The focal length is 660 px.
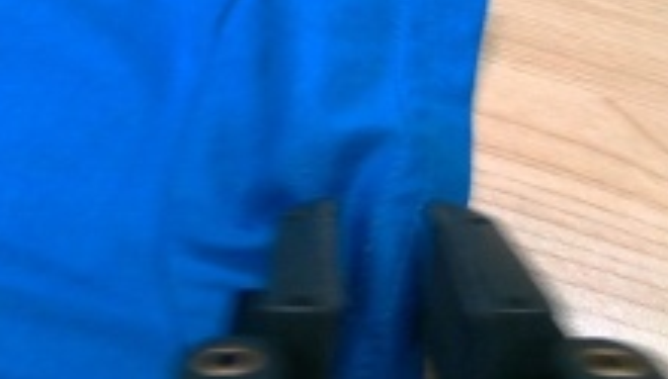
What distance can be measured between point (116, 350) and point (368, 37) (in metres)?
0.071

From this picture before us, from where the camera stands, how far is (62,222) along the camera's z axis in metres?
0.098

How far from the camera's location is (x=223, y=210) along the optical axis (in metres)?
0.100

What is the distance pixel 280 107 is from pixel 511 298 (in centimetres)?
5.4

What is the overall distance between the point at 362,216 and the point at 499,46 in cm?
6.6

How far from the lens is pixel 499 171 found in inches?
4.90

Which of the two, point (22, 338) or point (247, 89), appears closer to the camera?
point (22, 338)

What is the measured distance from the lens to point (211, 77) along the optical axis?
0.121 meters

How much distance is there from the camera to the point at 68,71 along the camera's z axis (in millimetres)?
121

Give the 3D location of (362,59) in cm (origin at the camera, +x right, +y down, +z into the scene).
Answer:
(0.5, -2.3, 11.9)

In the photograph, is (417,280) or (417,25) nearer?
(417,280)

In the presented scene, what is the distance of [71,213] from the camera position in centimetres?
9.9

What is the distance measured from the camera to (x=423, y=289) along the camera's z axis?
90 mm

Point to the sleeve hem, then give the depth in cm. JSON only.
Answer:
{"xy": [423, 107], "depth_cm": 11.4}

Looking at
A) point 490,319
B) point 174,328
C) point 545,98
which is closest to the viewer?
point 490,319

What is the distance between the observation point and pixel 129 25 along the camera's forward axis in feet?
0.429

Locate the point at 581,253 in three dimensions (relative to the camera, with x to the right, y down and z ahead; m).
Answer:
(0.045, 0.012, 0.119)

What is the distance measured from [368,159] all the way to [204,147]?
2.7 cm
